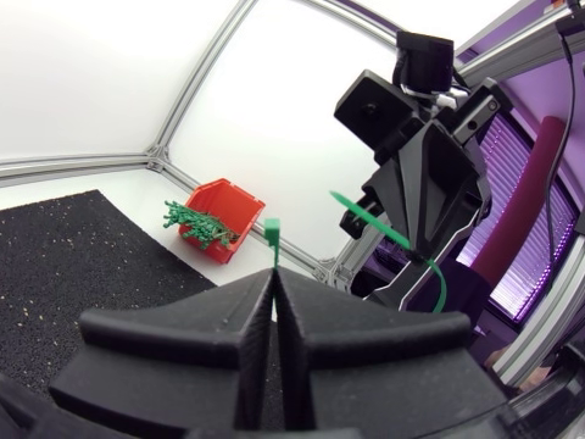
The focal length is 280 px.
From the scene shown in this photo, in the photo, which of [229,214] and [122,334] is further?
[229,214]

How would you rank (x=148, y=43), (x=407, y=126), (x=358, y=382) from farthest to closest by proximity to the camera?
(x=148, y=43) → (x=407, y=126) → (x=358, y=382)

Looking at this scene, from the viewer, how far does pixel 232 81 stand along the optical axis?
2.582 feet

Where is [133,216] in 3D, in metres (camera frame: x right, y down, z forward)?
(-0.348, -0.002, 0.536)

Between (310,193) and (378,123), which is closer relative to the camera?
(378,123)

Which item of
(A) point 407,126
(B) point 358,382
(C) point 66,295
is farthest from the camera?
(C) point 66,295

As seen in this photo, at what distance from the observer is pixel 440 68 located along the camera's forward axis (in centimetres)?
18.3

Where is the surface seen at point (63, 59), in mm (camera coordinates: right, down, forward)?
(-428, -295, 318)

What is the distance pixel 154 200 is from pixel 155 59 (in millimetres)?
383

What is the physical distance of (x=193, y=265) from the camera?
1.744 feet

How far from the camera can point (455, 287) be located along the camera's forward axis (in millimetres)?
979

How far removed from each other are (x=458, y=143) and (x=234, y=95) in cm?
78.8

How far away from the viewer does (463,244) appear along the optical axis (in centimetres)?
179.7

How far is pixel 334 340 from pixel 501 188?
3.167 m

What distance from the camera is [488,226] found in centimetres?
239.6

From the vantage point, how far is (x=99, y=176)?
22.51 inches

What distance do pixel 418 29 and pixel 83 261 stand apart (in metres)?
0.936

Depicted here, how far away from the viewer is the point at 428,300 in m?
0.973

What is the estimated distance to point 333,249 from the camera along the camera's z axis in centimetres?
88.0

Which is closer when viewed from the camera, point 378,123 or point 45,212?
point 378,123

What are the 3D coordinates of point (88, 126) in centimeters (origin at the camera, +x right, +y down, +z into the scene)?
(-48.6, -21.6, 50.0)

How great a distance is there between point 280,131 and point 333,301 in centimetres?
80.1

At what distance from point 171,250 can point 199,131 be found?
0.469 meters
